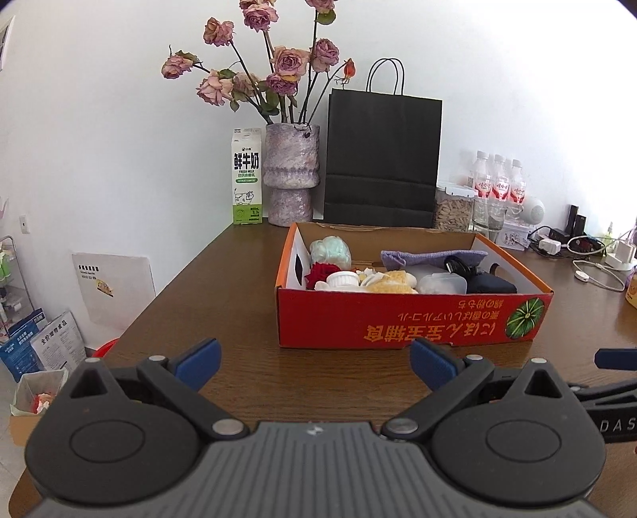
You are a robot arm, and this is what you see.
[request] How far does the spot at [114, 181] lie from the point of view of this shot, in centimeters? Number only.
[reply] 77.7
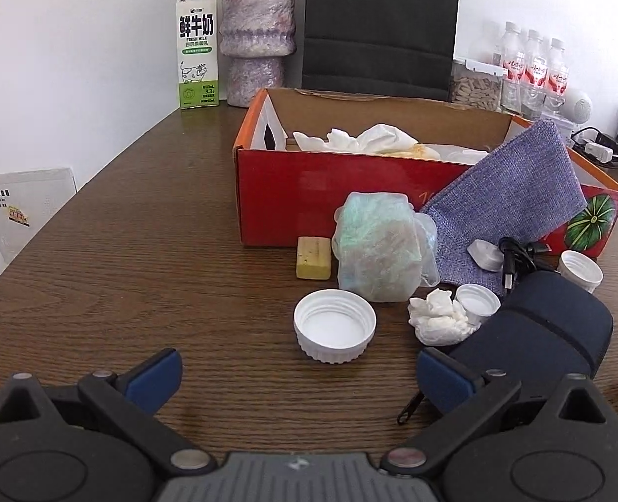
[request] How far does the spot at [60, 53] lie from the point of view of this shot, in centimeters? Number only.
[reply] 60.7
